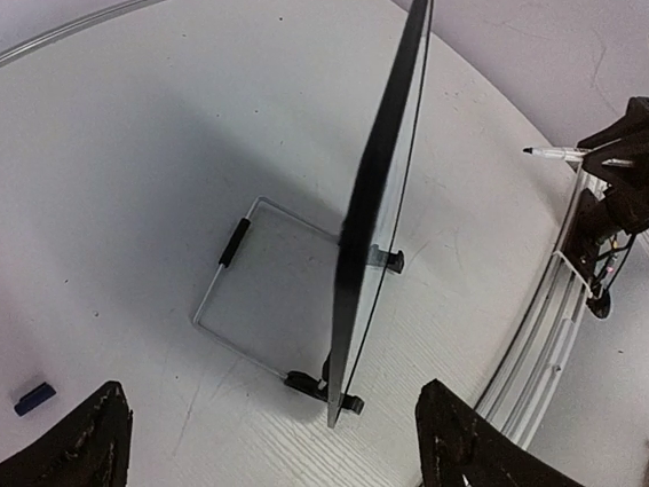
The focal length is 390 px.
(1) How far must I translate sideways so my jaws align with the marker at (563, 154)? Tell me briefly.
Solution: 20.8 cm to the right, approximately.
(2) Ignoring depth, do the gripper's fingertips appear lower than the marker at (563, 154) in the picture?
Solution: Yes.
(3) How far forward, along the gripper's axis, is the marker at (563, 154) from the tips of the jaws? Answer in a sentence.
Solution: The marker at (563, 154) is 16.3 cm ahead.
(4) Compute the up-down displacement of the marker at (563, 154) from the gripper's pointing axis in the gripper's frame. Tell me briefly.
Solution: Estimate: 2.1 cm up.
